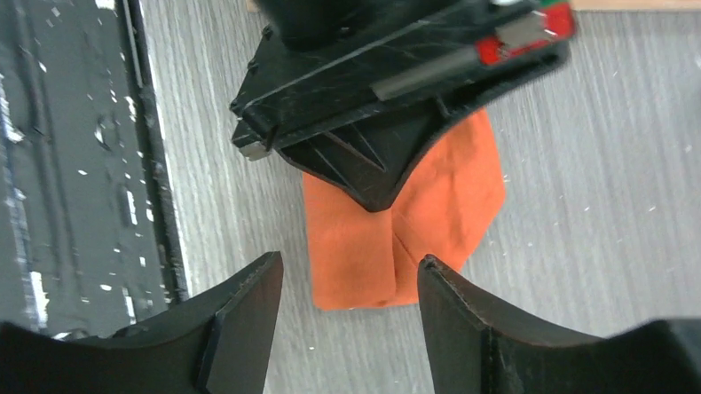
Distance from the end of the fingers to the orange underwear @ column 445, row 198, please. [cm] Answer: approx 9.8 centimetres
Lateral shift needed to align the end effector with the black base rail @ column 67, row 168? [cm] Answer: Should be 14.2 centimetres to the left.
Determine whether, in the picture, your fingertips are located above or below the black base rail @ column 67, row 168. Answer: The fingertips appear below the black base rail @ column 67, row 168 in the picture.
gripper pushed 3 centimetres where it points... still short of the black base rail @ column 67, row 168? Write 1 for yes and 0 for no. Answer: 1
